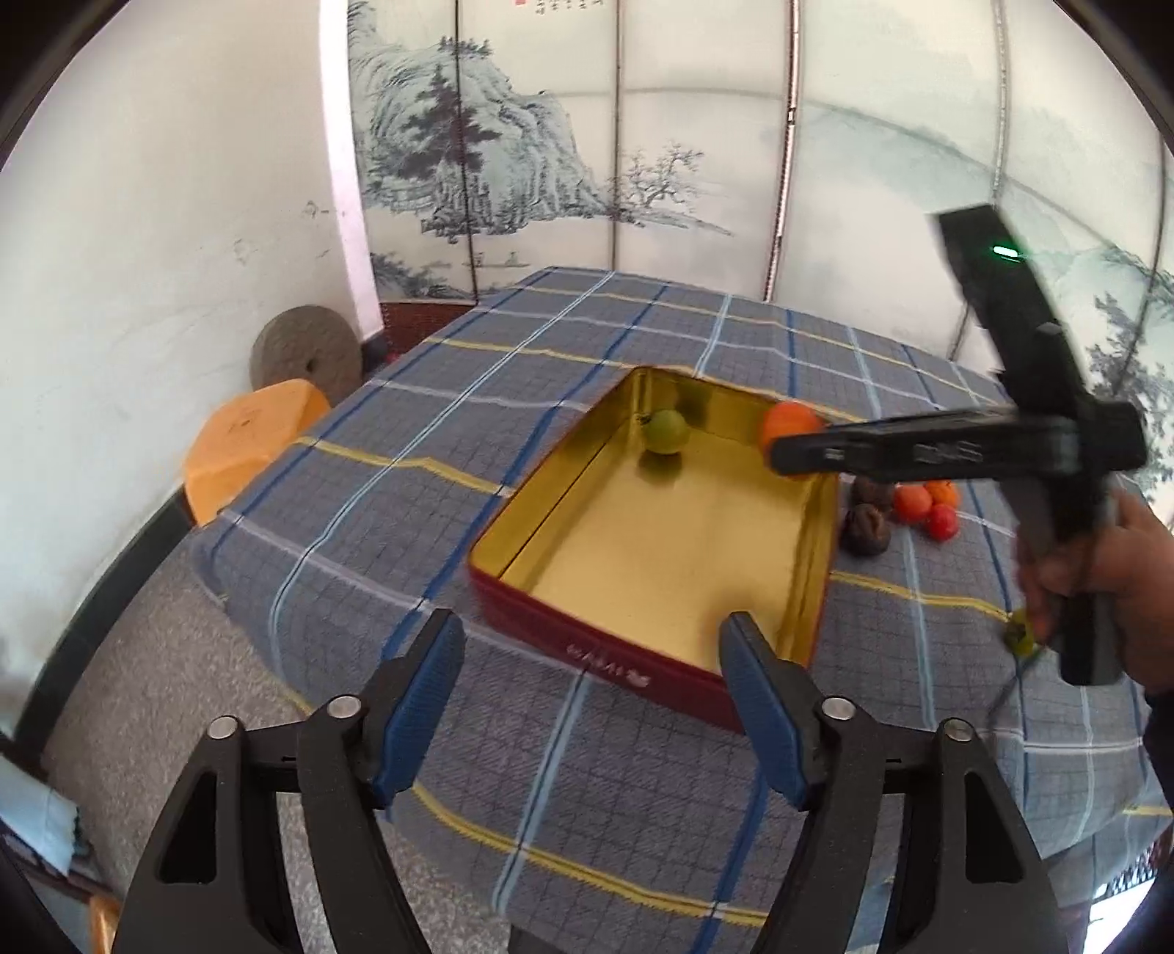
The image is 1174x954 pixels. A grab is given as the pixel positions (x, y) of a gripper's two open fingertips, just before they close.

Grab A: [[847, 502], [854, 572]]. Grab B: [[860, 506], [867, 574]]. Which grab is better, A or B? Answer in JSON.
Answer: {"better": "A", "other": "blocked"}

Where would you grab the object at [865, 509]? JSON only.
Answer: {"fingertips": [[841, 503], [882, 573]]}

